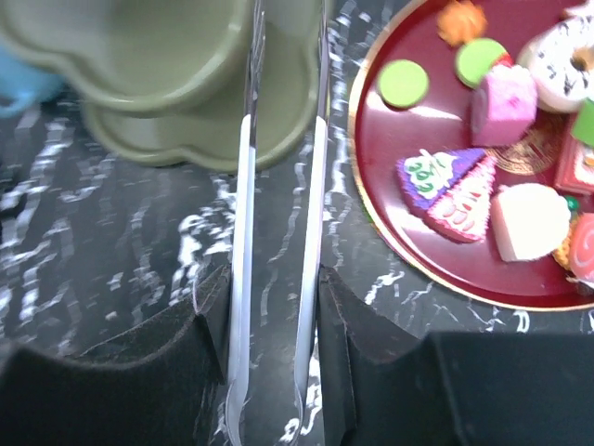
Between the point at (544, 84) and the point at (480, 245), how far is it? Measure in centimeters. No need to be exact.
14

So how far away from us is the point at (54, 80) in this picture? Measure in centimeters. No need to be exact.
43

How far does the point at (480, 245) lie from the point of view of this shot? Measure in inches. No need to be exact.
14

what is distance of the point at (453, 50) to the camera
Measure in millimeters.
376

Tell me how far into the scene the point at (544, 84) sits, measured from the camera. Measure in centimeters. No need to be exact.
30

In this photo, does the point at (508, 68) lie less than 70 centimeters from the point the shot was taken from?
Yes.

